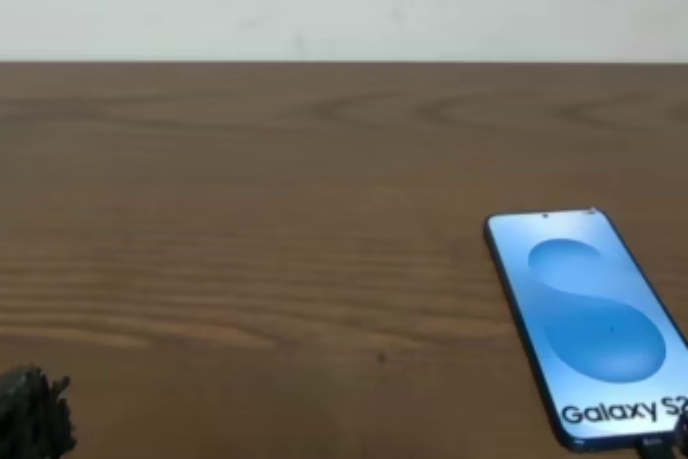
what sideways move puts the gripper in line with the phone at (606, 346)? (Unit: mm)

right 111

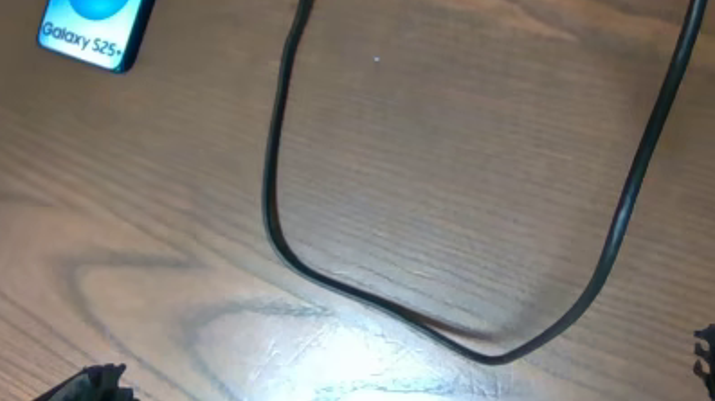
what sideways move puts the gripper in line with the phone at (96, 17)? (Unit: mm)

left 187

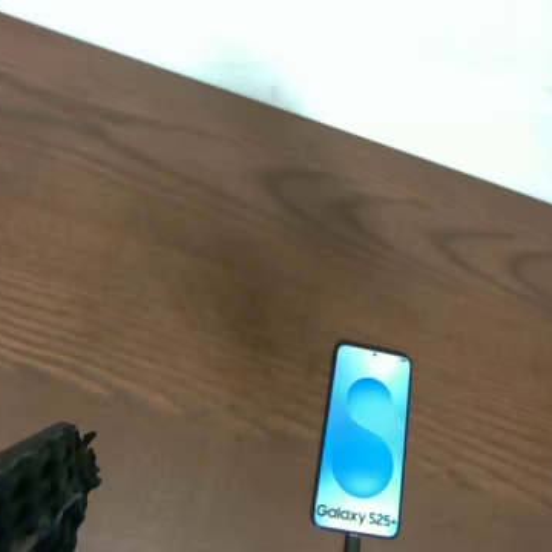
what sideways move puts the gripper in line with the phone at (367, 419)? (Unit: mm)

right 38

